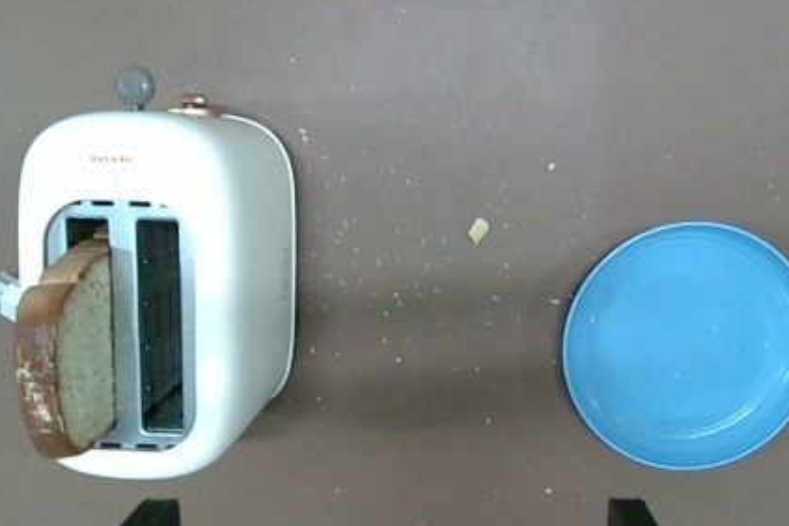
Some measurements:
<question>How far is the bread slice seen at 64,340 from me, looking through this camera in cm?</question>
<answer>36.4 cm</answer>
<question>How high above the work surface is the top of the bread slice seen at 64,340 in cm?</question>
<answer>23.3 cm</answer>
